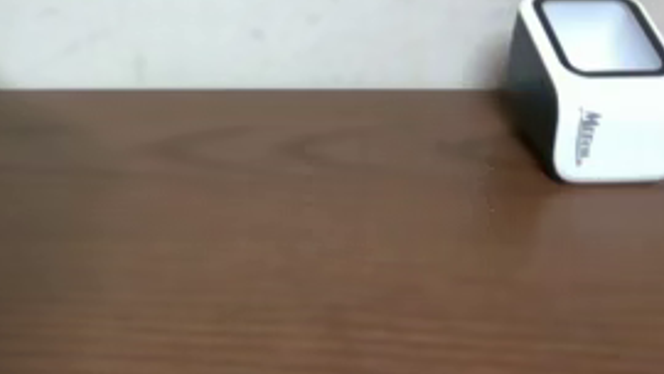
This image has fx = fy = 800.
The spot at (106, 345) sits 13.9 in from the camera.
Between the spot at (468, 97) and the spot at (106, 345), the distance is 14.4 in.
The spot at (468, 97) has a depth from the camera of 24.5 in.
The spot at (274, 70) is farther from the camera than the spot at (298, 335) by 9.2 in.
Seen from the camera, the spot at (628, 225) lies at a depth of 18.7 in.
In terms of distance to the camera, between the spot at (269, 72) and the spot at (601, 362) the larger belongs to the spot at (269, 72).
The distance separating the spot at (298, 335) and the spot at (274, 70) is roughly 11.1 in.
